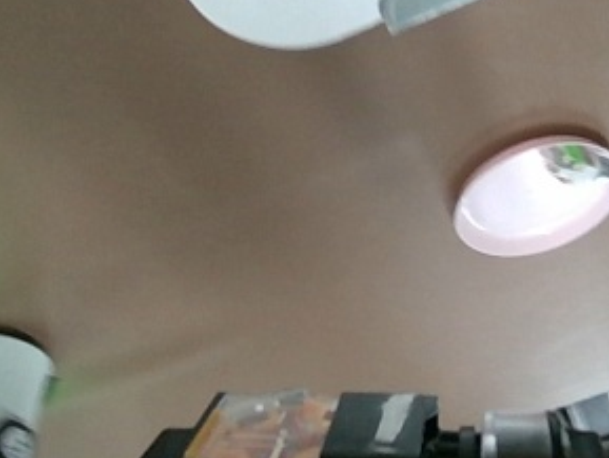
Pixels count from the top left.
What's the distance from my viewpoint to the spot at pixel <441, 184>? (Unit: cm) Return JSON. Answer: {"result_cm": 81.0}
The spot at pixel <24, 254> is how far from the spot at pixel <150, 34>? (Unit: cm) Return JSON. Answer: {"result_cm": 28.7}
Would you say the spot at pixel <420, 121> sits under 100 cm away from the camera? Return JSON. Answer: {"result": true}
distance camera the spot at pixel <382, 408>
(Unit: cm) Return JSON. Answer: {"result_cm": 14.9}
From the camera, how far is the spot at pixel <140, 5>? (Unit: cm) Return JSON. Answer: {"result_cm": 59.7}
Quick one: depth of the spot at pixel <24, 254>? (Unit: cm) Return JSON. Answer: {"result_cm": 80.4}
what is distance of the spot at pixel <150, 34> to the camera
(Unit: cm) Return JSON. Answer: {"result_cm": 61.9}
